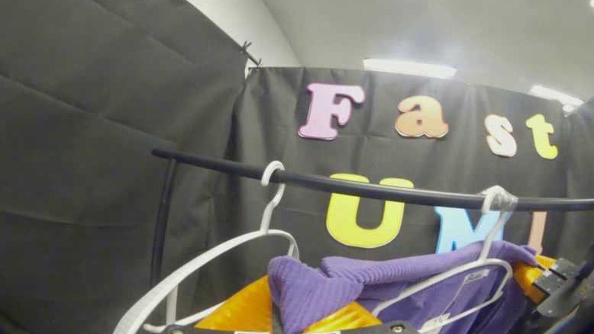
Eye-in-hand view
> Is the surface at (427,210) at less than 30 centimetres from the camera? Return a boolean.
false
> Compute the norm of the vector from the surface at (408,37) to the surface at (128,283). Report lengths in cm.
around 307.0 centimetres
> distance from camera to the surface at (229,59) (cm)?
around 113.9 centimetres
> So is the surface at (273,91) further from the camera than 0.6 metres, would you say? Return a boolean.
true
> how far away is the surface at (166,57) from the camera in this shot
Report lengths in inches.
around 30.6 inches
